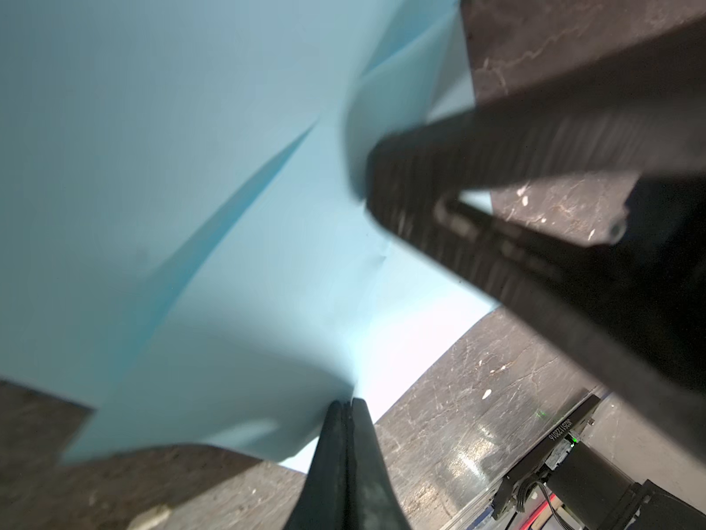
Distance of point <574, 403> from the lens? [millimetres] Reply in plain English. Depth: 354mm.
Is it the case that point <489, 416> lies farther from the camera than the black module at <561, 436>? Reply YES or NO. NO
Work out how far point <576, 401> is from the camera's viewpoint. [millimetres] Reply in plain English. Close to 354mm.
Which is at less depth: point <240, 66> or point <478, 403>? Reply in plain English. Looks like point <240, 66>.
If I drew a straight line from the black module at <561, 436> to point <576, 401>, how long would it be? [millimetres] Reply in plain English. Approximately 42mm.
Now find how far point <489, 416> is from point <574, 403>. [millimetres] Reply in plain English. Best guess: 240mm.
